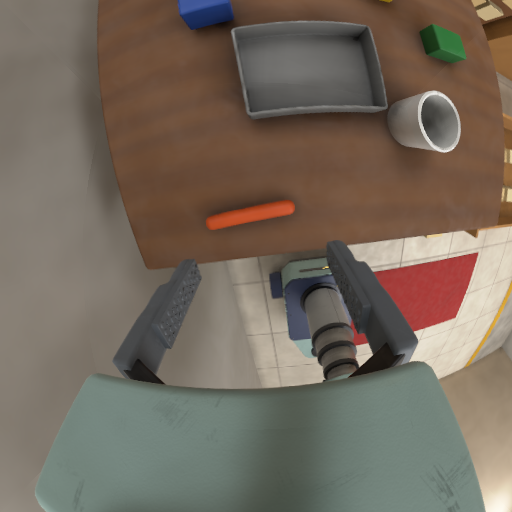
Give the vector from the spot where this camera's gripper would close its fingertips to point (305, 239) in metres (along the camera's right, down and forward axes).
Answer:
(0.055, -0.023, 0.122)

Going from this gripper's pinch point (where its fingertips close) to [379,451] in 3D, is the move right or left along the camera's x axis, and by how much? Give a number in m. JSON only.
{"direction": "right", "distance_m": 0.016}

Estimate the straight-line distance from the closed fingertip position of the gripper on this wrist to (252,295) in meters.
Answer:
1.153

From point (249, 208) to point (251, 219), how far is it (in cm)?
1.2

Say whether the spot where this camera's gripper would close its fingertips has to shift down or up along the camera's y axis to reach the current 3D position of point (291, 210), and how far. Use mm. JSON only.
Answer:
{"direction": "up", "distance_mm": 51}

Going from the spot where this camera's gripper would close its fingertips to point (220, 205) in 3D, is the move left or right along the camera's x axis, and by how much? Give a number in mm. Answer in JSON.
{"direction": "left", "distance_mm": 43}

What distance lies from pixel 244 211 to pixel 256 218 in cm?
1.5

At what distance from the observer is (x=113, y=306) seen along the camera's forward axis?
1.057 ft

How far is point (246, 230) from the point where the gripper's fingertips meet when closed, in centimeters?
12.5

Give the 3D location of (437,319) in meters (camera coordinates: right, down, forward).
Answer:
(1.486, 0.520, 1.328)

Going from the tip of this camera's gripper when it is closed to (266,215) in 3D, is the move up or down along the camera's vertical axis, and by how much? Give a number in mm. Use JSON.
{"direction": "up", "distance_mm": 46}

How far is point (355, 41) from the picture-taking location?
141mm

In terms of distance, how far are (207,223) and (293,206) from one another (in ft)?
0.311

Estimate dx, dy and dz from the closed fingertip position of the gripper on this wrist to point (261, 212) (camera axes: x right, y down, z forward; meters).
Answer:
(0.003, -0.049, 0.093)

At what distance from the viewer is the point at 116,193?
35.7cm

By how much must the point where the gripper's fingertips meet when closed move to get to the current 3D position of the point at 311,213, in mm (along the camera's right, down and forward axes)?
(60, -51, 107)

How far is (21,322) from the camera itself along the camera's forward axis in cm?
14.2

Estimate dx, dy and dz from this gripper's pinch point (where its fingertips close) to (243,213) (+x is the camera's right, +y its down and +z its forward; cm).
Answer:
(-1.6, -4.8, 9.5)

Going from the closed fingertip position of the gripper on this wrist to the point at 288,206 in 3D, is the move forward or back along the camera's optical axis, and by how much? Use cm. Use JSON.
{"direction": "forward", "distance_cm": 8.9}

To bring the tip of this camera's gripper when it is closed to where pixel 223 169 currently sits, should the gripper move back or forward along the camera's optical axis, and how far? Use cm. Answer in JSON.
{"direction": "forward", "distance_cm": 8.9}
